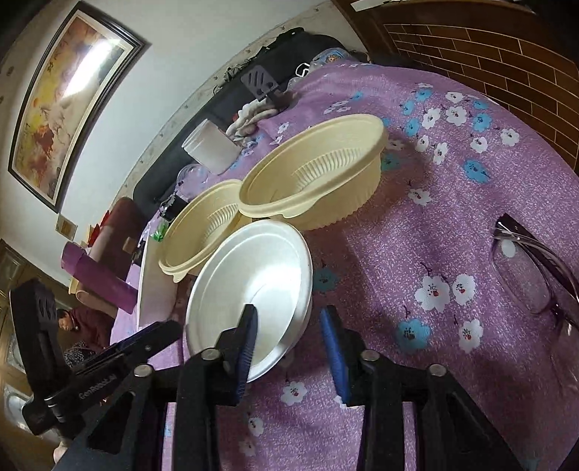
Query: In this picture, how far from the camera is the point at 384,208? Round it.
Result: 17 centimeters
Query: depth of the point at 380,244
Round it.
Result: 16 centimeters
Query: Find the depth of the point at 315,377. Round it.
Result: 14 centimeters
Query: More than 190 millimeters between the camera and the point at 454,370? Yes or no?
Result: no
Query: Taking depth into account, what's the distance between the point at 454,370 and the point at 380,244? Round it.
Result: 10 centimeters
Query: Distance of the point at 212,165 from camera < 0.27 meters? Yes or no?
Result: no
